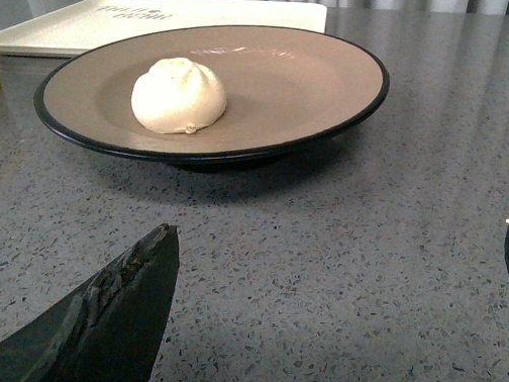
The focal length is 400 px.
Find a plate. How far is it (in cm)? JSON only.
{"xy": [301, 86], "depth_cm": 30.6}
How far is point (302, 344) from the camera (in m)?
0.153
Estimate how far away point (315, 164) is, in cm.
26.0
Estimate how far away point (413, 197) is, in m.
0.233
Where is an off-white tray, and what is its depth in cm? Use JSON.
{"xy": [94, 22], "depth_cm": 57.4}
